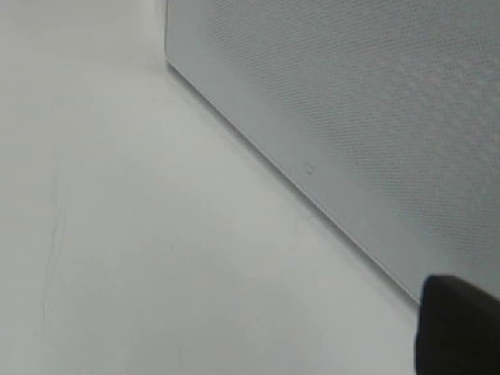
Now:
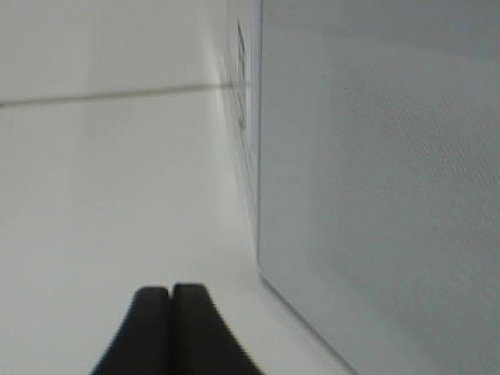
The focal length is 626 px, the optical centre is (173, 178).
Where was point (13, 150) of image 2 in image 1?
out of view
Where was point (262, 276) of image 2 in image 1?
[168, 69]
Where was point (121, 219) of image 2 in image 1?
[58, 24]
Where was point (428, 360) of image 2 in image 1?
[269, 97]
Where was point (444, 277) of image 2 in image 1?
[279, 26]
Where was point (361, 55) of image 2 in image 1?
out of view
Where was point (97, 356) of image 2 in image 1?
[36, 113]
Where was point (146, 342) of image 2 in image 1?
on the gripper
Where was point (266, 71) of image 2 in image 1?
out of view
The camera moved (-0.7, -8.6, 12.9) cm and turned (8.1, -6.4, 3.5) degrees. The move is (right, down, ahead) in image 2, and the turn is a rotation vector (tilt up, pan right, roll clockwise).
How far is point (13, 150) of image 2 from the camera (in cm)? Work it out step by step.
Match in image 1: out of view, so can't triangulate
Depth ≈ 55.6 cm
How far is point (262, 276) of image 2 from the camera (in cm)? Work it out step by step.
Match in image 1: (168, 69)
Lens distortion: small
Without the rotation = (168, 69) rotated by (-8.1, 6.4, -3.5) degrees = (234, 157)
Disparity in y = 157 - 276 = -119 px
Pixels from centre = 157 - 178 = -21 px
Depth = (focal length × move down - pixels from centre × move ahead) / disparity = (626 × (-8.6) - (-21) × 12.9) / (-119) = (-5383.6 - (-270.9)) / (-119) = -5112.7 / (-119) = 43.0 cm
